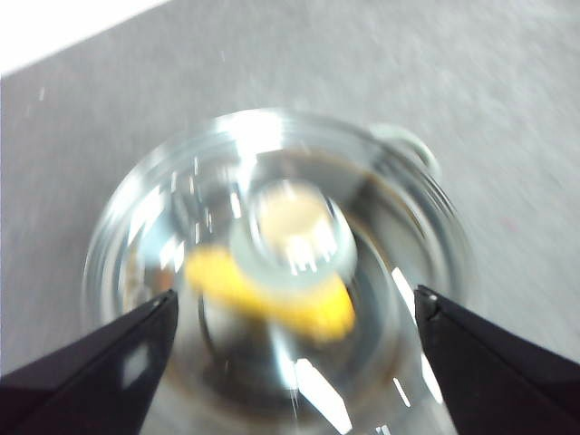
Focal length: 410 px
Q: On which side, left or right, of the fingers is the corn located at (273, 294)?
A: Left.
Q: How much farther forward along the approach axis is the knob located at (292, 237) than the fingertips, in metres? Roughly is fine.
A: 0.08 metres.
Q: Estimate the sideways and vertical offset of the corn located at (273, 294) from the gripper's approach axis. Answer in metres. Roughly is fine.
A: Left: 0.01 metres; down: 0.05 metres.
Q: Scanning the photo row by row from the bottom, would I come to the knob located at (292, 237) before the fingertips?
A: No.
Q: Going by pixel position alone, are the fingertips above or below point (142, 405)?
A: Above.
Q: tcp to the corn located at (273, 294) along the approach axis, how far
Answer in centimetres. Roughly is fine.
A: 8 centimetres.
